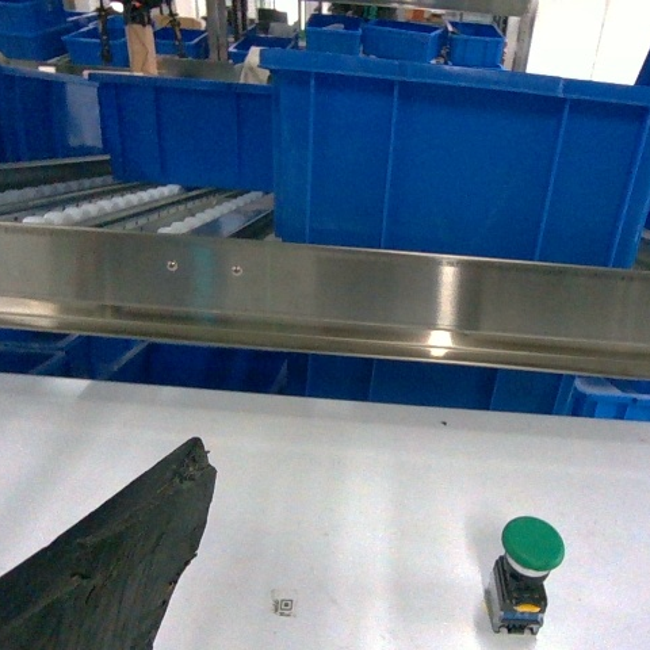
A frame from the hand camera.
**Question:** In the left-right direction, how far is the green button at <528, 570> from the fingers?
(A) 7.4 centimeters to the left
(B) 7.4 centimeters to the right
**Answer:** B

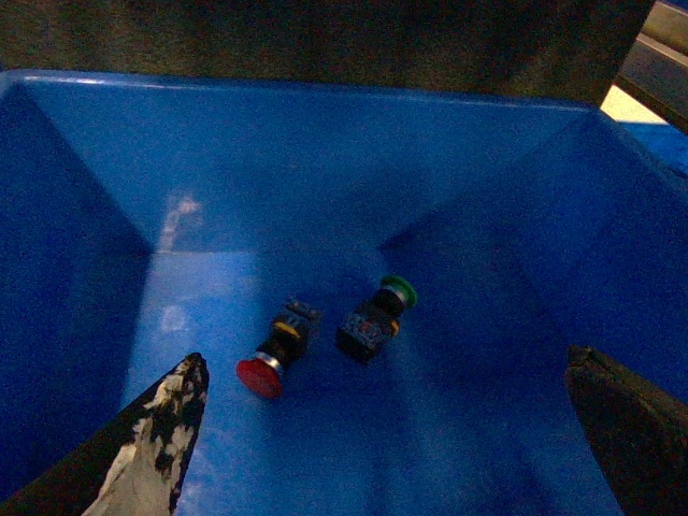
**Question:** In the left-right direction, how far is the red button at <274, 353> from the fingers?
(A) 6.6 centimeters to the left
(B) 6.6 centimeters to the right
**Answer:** A

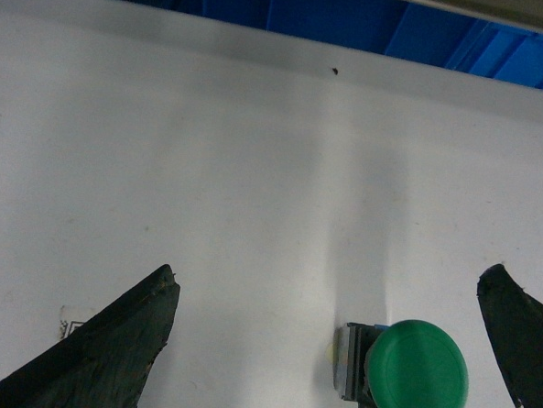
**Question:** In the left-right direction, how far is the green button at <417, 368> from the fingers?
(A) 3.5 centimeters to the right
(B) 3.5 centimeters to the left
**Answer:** A

